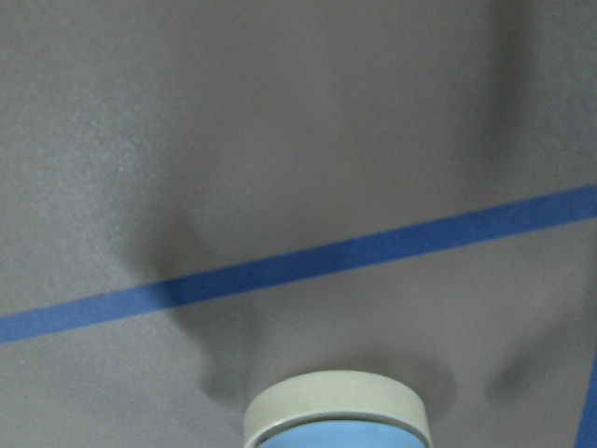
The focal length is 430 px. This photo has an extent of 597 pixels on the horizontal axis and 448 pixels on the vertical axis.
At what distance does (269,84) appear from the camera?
0.090m

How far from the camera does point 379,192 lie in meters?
0.106

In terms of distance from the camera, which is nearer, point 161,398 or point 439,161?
point 439,161

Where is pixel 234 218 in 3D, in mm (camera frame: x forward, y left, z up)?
(111, 16, 2)

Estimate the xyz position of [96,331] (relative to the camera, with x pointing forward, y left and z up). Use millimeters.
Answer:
(136, 64, -33)

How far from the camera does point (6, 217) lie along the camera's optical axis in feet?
0.361

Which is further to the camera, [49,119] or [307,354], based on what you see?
[307,354]

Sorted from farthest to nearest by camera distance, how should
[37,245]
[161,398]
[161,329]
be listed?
1. [161,398]
2. [161,329]
3. [37,245]

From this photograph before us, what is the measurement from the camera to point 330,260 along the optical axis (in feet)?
0.392

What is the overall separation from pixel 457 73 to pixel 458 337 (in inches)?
3.40

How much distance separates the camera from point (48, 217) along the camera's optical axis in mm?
110

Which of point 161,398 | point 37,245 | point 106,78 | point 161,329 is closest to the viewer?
point 106,78

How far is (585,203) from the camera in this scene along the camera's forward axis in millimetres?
109

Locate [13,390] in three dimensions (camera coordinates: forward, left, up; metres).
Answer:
(0.155, 0.103, -0.059)

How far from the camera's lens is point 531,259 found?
0.393ft

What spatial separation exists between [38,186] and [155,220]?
0.092 ft

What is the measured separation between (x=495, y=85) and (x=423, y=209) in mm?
33

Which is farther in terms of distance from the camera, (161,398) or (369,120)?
(161,398)

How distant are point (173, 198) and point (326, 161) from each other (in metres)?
0.038

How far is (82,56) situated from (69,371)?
0.111 metres

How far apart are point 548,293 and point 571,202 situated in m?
0.033

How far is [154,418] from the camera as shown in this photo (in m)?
0.167

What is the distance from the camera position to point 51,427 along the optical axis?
17.0 cm
